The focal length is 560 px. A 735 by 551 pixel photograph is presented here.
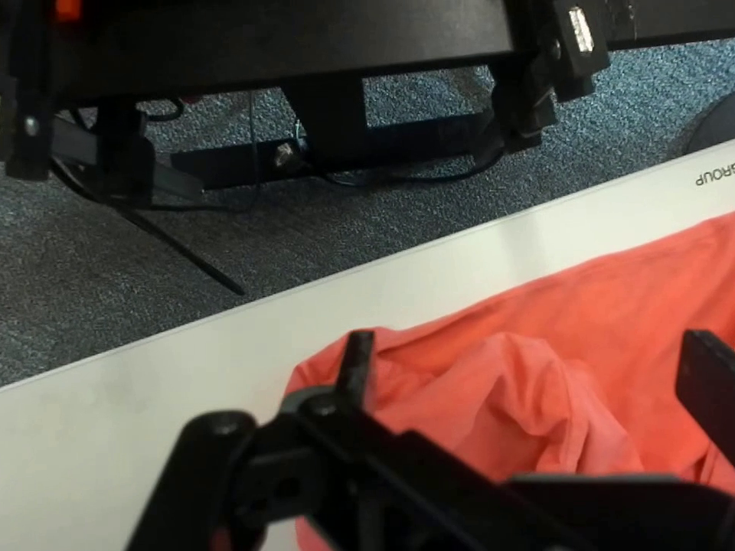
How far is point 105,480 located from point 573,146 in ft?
3.108

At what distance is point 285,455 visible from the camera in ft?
0.372

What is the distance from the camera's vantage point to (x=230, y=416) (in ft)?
0.369

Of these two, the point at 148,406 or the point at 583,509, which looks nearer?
the point at 583,509

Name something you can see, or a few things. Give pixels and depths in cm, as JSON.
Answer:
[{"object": "sweatshirt", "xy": [635, 305], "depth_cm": 32.1}]

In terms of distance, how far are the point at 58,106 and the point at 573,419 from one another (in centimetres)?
28.9

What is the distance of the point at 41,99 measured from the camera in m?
0.250

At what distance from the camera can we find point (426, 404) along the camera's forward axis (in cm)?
27.5

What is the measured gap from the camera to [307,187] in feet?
3.622

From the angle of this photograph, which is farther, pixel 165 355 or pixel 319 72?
pixel 165 355

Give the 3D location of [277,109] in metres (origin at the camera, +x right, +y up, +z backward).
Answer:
(-0.168, 0.316, -1.083)

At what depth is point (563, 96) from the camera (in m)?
0.242

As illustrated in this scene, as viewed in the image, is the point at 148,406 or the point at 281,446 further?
the point at 148,406

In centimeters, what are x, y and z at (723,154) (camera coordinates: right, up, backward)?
(21.2, 7.3, -31.8)

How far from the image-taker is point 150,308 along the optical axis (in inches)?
44.81

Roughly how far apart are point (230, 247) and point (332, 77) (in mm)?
885

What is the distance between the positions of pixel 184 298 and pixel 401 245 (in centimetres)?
43.8

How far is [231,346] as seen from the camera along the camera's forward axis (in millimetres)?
344
